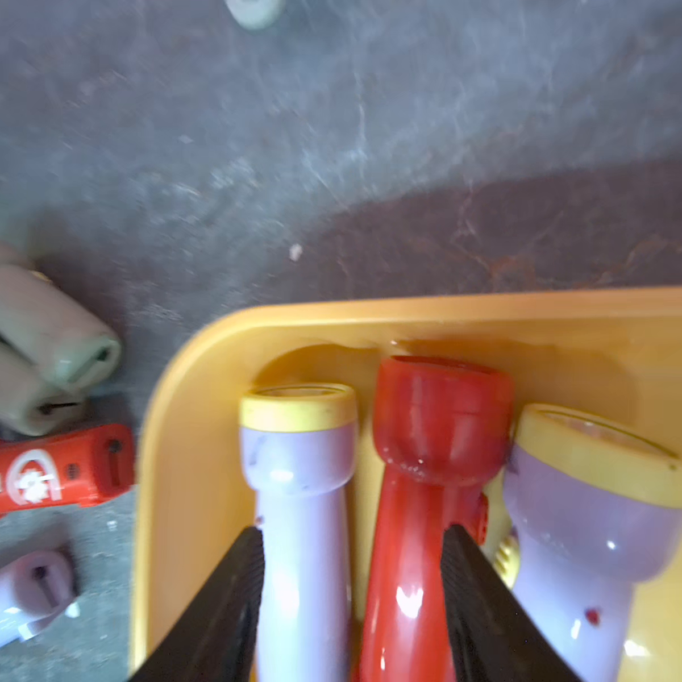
What forward distance along the tool axis separates the fingertips from the red flashlight at (443, 410)? Measure in cm. -> 3.2
How do I reposition the tool tip sideways and up or down so it's aimed at the red flashlight at (443, 410)? Measure in cm. Count left and up as positive. -> -2.8, 1.7
